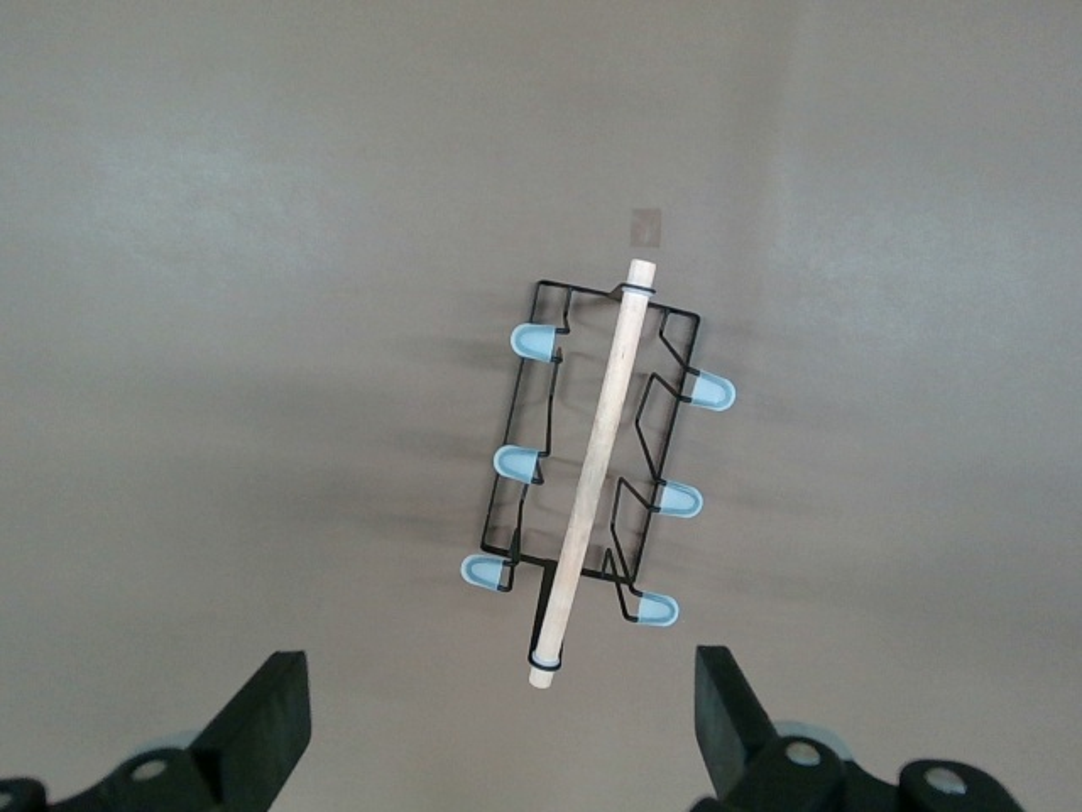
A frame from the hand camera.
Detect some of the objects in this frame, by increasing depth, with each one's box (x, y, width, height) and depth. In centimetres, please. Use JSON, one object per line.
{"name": "white wooden stick", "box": [529, 259, 127, 430], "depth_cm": 34.6}
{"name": "black wire rack", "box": [462, 279, 273, 372], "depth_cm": 53.7}

